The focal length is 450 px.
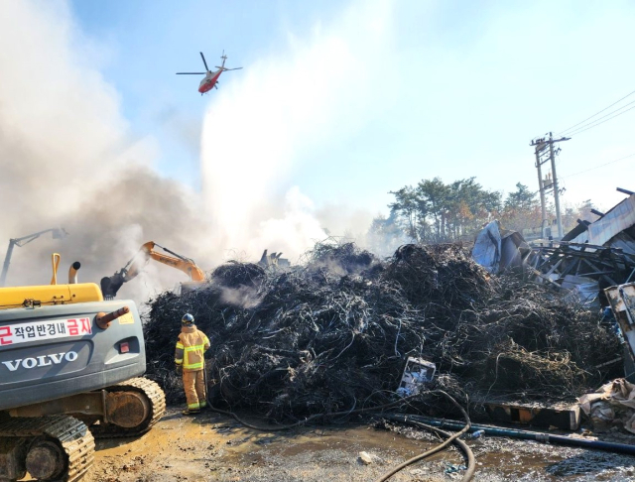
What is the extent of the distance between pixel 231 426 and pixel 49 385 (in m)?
3.00

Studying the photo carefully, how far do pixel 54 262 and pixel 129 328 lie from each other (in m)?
1.15

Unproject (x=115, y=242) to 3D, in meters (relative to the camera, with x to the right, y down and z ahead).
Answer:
(-11.24, 0.08, 25.19)

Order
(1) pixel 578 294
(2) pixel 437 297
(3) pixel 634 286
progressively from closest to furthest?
1. (3) pixel 634 286
2. (2) pixel 437 297
3. (1) pixel 578 294

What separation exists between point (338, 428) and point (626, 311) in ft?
12.7

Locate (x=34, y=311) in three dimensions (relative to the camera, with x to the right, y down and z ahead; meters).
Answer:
(-2.43, 0.61, 3.88)

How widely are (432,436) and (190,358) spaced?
3.69 m

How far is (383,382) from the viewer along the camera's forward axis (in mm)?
6723

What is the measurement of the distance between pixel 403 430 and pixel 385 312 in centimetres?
248

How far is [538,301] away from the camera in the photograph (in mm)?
8047

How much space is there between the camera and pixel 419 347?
7.10 meters

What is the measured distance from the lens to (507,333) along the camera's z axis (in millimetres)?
7250

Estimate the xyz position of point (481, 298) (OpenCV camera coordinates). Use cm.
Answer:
(300, 104, 827)

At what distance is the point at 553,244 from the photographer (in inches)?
543

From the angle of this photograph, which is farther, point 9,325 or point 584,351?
point 584,351

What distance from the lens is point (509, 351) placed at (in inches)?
265

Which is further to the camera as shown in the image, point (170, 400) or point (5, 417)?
point (170, 400)

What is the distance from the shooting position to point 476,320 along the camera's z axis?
7.59 meters

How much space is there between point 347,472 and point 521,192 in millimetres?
57309

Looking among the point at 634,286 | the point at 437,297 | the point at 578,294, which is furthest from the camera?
the point at 578,294

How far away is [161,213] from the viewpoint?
93.7ft

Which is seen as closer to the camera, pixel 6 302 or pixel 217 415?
pixel 6 302

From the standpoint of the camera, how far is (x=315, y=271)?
10.3 meters
